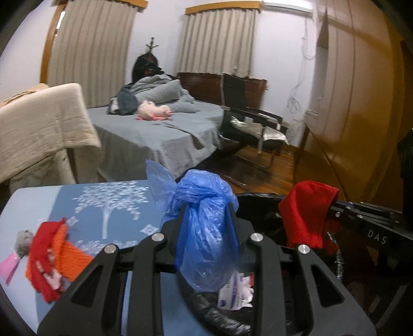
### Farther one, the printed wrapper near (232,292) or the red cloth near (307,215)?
Looks like the printed wrapper.

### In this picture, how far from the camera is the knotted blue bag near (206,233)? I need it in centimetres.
Its depth is about 10.4 centimetres.

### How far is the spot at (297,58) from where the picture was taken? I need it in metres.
Close to 1.736 metres.

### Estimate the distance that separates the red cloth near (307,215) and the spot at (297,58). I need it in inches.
It's about 107.7 inches.

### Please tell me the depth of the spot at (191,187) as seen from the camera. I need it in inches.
Depth: 4.9 inches.

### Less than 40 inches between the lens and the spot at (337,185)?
Yes.

